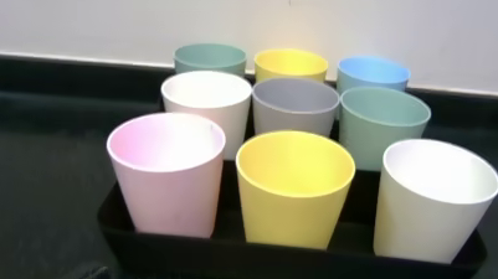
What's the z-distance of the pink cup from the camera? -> 240 mm
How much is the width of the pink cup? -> 67 mm
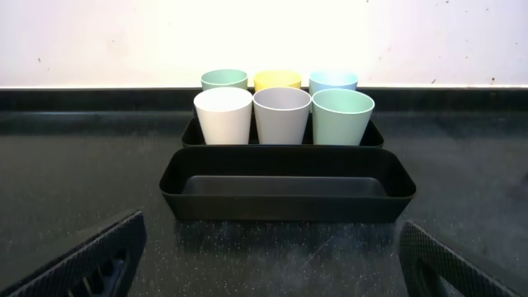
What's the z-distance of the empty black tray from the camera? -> 258 mm
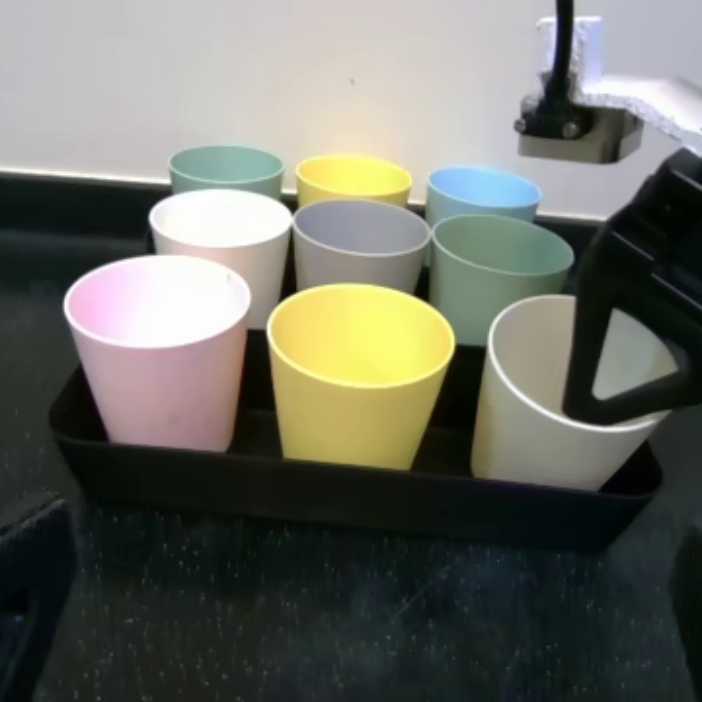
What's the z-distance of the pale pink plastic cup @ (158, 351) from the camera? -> 241 mm
